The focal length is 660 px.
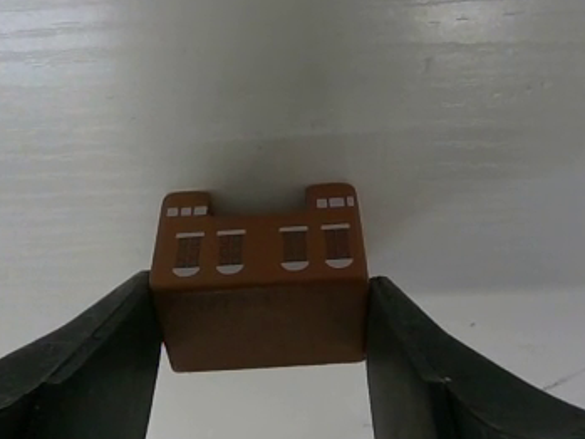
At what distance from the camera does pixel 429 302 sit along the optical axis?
18.2 centimetres

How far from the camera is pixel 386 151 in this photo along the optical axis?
0.478 feet

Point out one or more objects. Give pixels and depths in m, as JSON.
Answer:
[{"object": "table", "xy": [274, 9], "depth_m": 0.122}]

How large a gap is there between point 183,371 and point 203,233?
33 mm

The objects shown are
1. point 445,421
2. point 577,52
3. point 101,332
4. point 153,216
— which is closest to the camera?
point 445,421

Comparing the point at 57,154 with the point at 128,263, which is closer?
the point at 57,154

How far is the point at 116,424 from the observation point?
0.11 m

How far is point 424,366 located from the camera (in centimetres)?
9.1

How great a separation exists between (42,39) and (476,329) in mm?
138

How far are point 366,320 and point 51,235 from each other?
8.0cm

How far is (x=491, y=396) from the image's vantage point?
0.08 m

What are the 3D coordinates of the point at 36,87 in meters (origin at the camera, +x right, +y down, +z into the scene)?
(-0.052, -0.027, 0.132)

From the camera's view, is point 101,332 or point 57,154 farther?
point 57,154

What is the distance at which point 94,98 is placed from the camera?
0.439ft

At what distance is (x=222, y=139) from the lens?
0.466ft

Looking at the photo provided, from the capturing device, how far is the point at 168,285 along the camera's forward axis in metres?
0.13

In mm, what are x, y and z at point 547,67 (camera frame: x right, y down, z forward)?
(51, -31, 132)

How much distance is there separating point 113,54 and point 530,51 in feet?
0.27
